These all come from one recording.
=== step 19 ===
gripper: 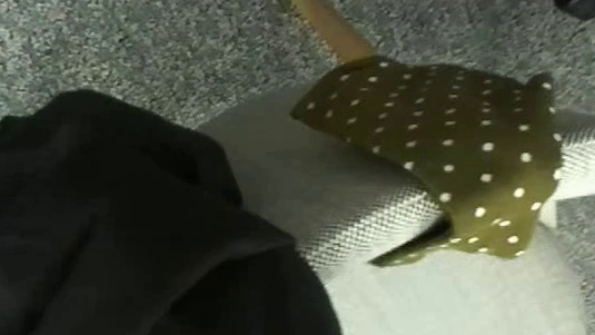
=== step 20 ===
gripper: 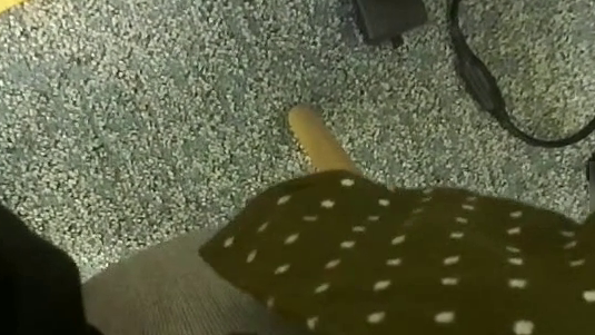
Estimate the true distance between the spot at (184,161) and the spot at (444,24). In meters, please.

approximately 0.348 m

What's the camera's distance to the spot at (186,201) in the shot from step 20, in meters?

approximately 0.963 m

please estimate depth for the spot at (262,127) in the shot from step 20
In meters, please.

approximately 0.969 m

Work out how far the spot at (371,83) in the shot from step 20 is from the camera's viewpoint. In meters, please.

approximately 0.989 m

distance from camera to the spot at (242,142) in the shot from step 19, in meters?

approximately 0.500 m

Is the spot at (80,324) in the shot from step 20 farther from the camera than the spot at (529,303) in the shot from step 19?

no

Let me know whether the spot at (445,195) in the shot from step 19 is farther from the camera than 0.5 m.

no

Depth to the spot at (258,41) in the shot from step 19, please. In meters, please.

approximately 1.126 m

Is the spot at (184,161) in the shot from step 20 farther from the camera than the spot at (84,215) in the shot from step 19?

yes

